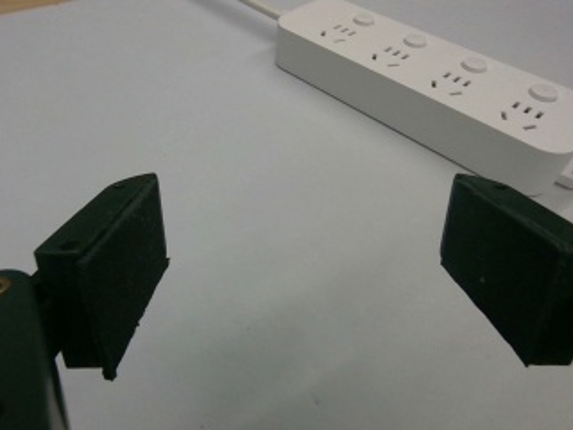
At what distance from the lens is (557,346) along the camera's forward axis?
0.08 metres

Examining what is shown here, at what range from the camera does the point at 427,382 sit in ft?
0.49

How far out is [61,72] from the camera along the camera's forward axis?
28.4 centimetres

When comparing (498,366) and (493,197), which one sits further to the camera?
(498,366)

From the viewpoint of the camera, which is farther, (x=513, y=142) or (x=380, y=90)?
(x=380, y=90)

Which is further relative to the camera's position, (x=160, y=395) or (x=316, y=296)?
(x=316, y=296)

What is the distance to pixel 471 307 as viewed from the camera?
17.0cm

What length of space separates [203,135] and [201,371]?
0.473 feet

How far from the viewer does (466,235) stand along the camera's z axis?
10.0 cm

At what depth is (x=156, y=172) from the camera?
8.60 inches

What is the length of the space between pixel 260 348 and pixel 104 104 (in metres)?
0.20

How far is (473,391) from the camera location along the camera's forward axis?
147 millimetres

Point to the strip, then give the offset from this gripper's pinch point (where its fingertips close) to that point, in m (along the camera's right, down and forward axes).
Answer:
(444, 85), offset (0.085, -0.078, 0.115)

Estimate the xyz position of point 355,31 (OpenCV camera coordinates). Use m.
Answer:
(0.047, -0.126, 0.266)

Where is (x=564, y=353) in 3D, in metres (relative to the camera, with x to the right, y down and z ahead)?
(0.057, 0.028, 0.080)

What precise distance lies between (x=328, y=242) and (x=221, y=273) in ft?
0.18

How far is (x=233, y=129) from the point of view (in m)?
0.24
